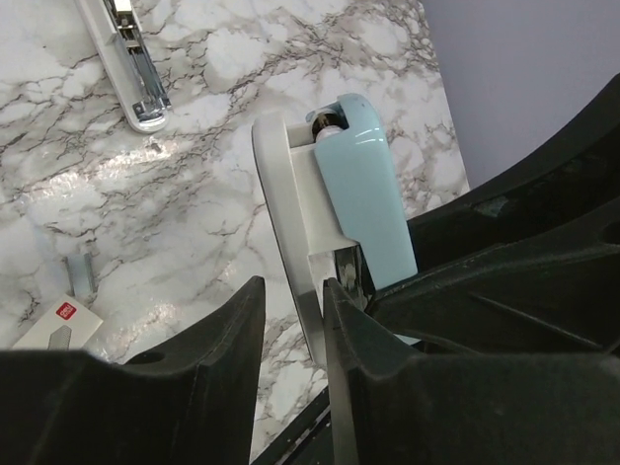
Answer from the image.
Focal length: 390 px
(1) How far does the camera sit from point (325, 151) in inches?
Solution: Point (325, 151) lies at roughly 4.2 inches from the camera.
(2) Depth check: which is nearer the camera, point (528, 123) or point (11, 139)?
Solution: Looking at point (528, 123) and point (11, 139), the camera sits closer to point (11, 139).
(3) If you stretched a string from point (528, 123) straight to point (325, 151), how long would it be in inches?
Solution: Taking depth into account, point (528, 123) and point (325, 151) are 24.2 inches apart.
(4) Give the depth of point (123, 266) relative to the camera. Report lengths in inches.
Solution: Point (123, 266) appears at a camera distance of 10.7 inches.
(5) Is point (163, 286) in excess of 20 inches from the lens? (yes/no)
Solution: No
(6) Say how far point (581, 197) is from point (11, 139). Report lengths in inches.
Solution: From point (581, 197) to point (11, 139) it is 11.9 inches.
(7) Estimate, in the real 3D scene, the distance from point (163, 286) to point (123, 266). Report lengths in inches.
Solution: The 3D distance between point (163, 286) and point (123, 266) comes to 1.3 inches.
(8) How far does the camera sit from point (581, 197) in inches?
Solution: Along the camera's viewing axis, point (581, 197) is 5.9 inches out.
